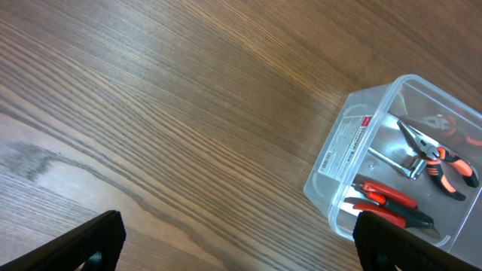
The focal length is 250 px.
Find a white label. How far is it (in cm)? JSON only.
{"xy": [354, 124], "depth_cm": 28.5}
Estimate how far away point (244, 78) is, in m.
0.316
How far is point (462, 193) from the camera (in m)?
0.392
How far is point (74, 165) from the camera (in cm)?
29.3
